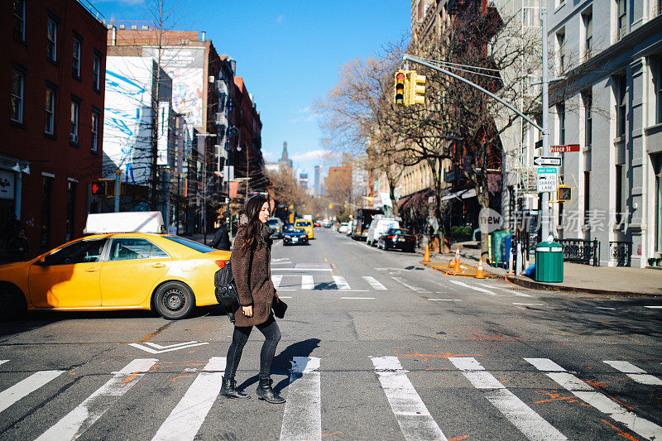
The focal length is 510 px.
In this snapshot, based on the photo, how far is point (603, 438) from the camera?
13.6 feet

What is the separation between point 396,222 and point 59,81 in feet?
84.5

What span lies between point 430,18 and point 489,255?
31.4 meters

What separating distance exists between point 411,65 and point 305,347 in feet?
70.1

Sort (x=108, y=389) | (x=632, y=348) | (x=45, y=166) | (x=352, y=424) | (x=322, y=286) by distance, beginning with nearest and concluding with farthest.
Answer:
(x=352, y=424)
(x=108, y=389)
(x=632, y=348)
(x=322, y=286)
(x=45, y=166)

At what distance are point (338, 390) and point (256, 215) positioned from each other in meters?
2.02

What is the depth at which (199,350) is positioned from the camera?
698 centimetres

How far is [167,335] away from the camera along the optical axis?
7.93 m

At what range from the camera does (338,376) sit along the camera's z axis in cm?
584

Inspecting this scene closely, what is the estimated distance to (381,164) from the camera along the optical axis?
116 ft

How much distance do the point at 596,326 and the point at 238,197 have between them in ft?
170

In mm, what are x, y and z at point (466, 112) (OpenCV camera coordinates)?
(6278, -4992, 23828)

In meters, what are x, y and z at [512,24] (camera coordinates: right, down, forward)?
(10.00, -10.80, 28.27)

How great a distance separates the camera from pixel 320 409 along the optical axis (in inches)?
189

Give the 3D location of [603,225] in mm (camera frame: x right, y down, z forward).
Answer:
(12312, 224, 23188)

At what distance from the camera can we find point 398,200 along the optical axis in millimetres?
70125

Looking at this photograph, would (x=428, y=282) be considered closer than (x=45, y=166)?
Yes

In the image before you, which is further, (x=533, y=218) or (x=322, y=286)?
(x=533, y=218)

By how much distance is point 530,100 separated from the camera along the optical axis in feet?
84.9

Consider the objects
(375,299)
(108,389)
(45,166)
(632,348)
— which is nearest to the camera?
(108,389)

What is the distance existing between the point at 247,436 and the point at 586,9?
27.3 metres

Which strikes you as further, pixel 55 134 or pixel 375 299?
pixel 55 134

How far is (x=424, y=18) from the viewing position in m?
53.8
